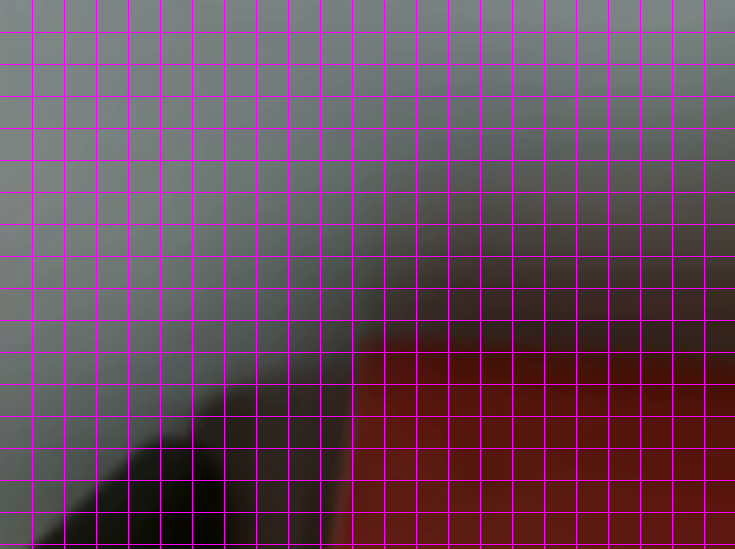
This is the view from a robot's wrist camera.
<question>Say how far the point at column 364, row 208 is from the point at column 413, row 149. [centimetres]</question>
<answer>2.0</answer>
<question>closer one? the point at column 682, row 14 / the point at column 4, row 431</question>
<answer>point at column 682, row 14</answer>
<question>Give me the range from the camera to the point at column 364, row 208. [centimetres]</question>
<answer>33.9</answer>
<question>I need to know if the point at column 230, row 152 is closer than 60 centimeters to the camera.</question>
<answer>Yes.</answer>
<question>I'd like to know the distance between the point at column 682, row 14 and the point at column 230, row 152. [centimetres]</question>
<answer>11.7</answer>
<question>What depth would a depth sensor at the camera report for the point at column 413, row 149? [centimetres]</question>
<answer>33.2</answer>
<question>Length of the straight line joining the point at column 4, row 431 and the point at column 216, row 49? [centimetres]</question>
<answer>11.7</answer>
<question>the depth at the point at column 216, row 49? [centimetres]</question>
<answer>32.7</answer>
